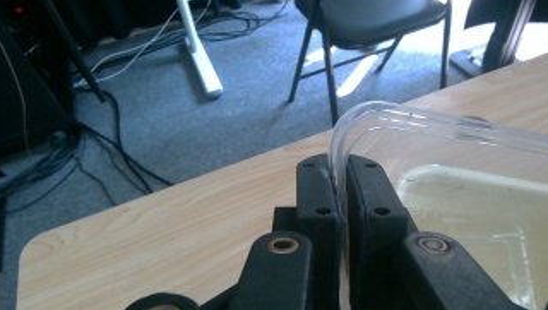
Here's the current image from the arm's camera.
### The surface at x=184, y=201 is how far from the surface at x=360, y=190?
Roughly 0.38 m.

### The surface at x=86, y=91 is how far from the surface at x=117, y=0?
Roughly 0.48 m.

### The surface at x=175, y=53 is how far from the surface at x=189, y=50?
Roughly 0.07 m.

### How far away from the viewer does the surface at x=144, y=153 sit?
Roughly 1.39 m.

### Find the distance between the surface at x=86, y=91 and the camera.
Roughly 1.70 m.

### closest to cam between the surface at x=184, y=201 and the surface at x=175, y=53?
The surface at x=184, y=201.

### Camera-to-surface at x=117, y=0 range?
Roughly 1.85 m.

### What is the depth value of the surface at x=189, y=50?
Roughly 1.84 m.

